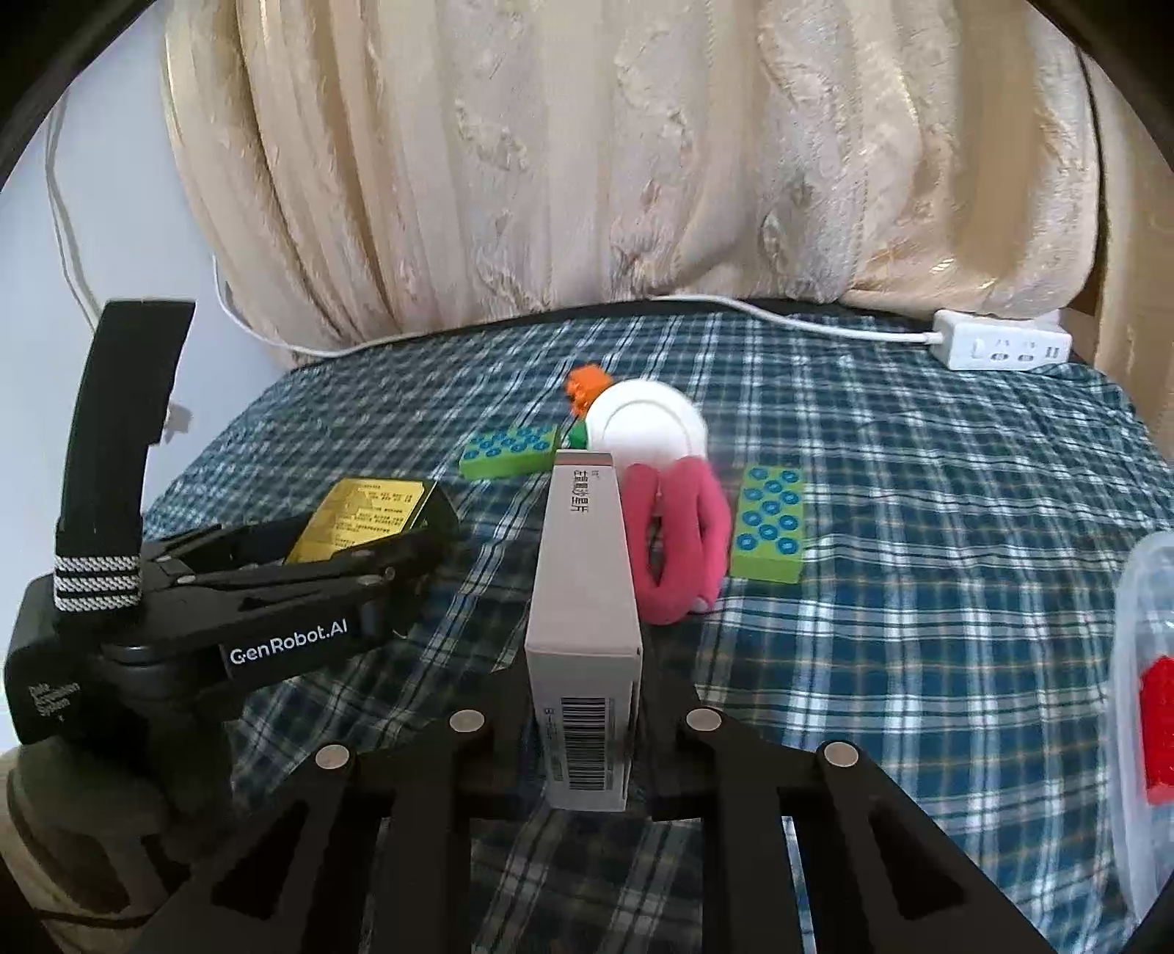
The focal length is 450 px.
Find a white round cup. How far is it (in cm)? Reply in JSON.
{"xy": [646, 426], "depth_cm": 19.8}
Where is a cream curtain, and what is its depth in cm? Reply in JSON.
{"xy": [588, 147], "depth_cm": 33.8}
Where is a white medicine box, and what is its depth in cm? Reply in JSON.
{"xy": [584, 588], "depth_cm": 9.7}
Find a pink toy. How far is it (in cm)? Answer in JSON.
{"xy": [679, 544], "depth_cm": 17.4}
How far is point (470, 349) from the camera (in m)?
0.47
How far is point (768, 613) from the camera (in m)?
0.17
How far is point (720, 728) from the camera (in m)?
0.08
